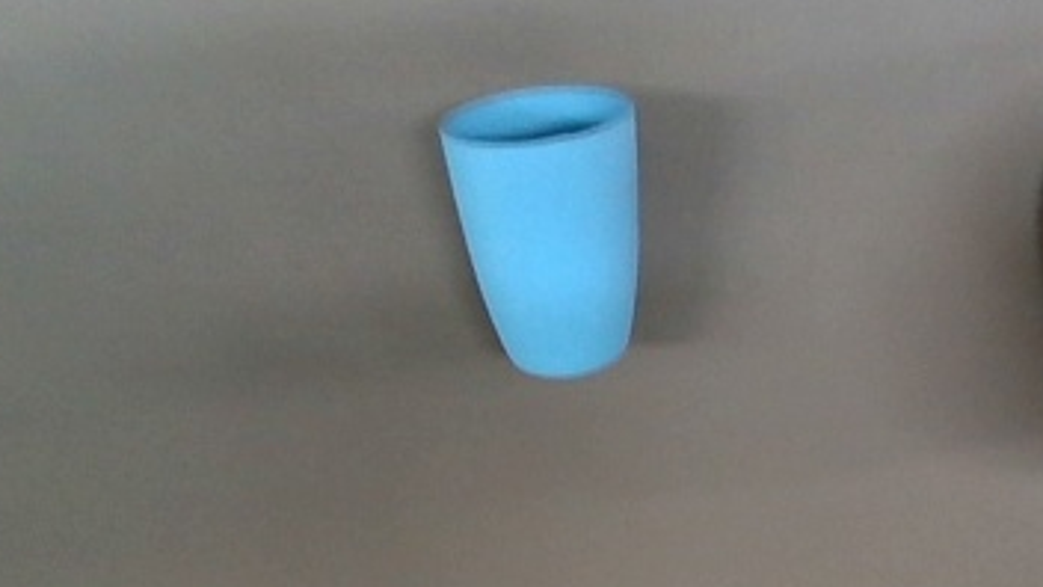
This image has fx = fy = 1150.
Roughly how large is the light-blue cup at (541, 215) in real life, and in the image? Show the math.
Actual span: about 12.3 cm
Opposite edges: (538, 87), (546, 374)
Span in the image = sqrt((546 - 538)^2 + (374 - 87)^2) = 287 px
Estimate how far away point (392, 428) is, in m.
0.562
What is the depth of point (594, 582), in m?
0.596
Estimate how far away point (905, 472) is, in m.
0.564
